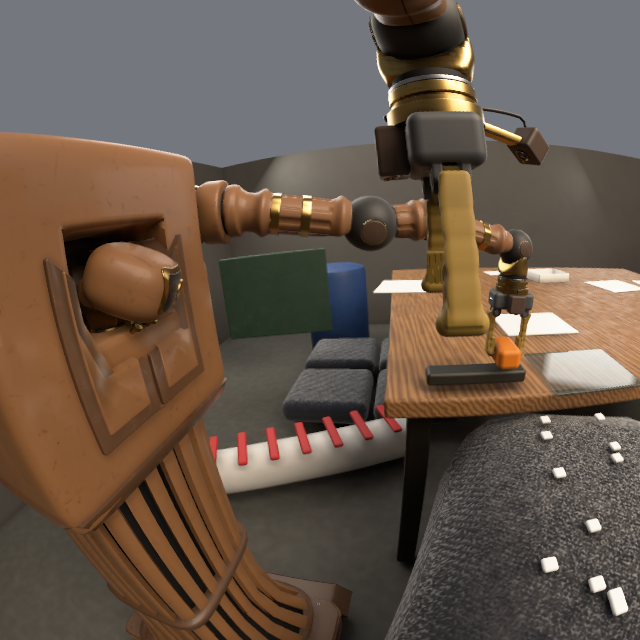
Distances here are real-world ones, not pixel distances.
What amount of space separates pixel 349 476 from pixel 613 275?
2.079 m

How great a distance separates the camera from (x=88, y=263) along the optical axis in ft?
0.846

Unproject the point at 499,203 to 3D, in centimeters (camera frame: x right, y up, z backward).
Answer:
(171.4, 111.3, -273.1)

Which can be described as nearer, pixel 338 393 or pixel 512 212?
pixel 338 393

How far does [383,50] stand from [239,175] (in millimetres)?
3404

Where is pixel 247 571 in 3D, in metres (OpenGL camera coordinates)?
(-0.144, -0.499, -0.519)

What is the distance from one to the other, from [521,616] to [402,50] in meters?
0.548

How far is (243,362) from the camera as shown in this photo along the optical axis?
2734mm

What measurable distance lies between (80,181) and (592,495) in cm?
75.0

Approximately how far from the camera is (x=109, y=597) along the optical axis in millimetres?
705

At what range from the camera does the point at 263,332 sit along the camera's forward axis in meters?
2.216

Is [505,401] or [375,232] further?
[505,401]

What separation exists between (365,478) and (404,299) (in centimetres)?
80.6

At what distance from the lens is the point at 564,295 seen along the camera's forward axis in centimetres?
125.3

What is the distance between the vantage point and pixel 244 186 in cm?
322.4

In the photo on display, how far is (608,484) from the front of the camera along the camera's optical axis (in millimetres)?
346

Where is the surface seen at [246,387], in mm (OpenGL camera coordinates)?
(-520, -478, -2287)

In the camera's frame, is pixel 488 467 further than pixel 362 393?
No

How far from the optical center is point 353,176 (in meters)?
2.973

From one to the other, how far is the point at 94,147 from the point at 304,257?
186.0 cm

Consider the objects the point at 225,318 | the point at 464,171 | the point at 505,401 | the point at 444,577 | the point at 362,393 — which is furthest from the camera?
the point at 225,318

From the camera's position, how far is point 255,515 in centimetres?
116.4

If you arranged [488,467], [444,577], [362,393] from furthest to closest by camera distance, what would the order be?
[362,393]
[488,467]
[444,577]
